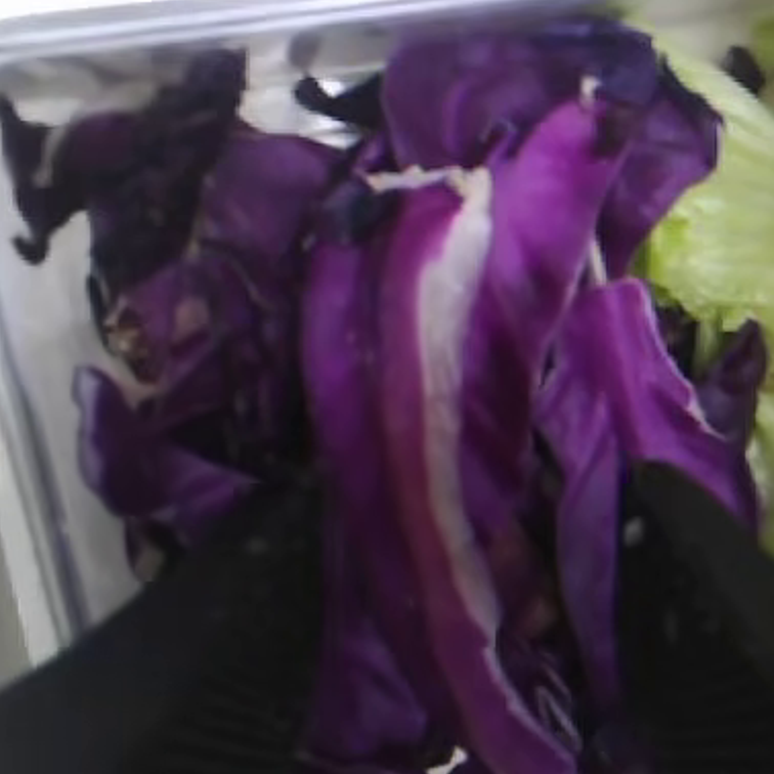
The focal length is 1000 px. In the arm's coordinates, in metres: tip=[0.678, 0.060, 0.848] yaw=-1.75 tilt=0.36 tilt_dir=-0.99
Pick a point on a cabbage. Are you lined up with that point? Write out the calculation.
Cabbage: pixel (463, 416)
Spot straight below the gripper: (447, 504)
Gap right in the image: about 0.003 m
Gap up in the image: about 0.011 m
Image right, in the arm's axes = (cos(yaw), sin(yaw)) = (cos(-1.75), sin(-1.75)) = (-0.178, -0.984)
Image up, in the arm's axes = (-sin(yaw), cos(yaw)) = (0.984, -0.178)
Move = gap right * image right + gap up * image up = 0.003 * (-0.178, -0.984) + 0.011 * (0.984, -0.178) = (0.010, -0.005) m
New position = tip + move = (0.678, 0.060) + (0.010, -0.005) = (0.688, 0.055) m
Length of the move = sqrt(0.010^2 + (-0.005)^2) = 0.011 m
Lined up (within 0.02 m)? 0.011 < 0.02, so yes
